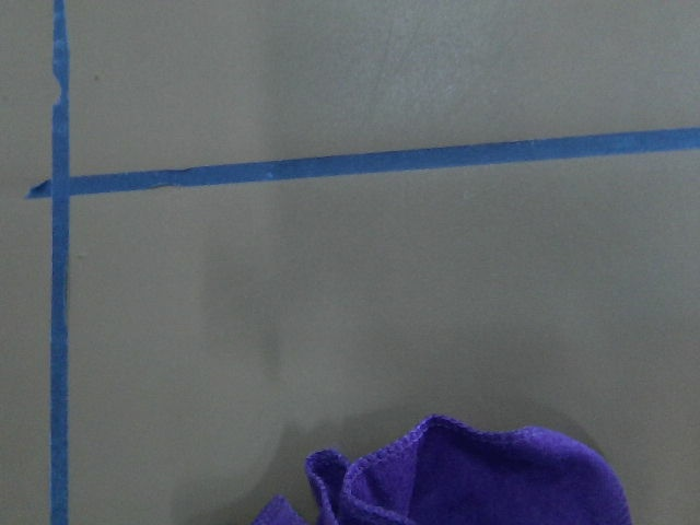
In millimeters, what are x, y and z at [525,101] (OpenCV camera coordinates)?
(80, -74, 234)

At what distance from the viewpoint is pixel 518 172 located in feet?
0.762

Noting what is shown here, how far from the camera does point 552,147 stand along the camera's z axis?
0.231m

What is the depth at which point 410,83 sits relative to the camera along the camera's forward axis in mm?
239

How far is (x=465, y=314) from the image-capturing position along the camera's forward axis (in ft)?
0.758

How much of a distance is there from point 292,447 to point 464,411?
8.0 cm

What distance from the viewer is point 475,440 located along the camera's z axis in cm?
21.8

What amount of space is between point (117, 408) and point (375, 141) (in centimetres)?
17.8

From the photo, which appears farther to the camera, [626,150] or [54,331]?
[54,331]

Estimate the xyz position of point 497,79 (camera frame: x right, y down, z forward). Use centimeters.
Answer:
(6.8, -8.5, 23.6)

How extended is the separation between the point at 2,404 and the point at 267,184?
0.562ft

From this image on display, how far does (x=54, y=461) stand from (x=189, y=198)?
14.4cm

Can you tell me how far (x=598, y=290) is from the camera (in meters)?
0.226

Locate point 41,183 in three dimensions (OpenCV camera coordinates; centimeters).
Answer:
(-15.7, -3.9, 25.5)

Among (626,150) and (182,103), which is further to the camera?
(182,103)

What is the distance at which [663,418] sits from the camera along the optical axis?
0.220 metres

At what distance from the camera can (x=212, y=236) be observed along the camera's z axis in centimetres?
24.4

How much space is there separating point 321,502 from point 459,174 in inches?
6.41

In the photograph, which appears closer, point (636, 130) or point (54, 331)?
point (636, 130)

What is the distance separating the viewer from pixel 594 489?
213mm

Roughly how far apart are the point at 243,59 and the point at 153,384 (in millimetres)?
163
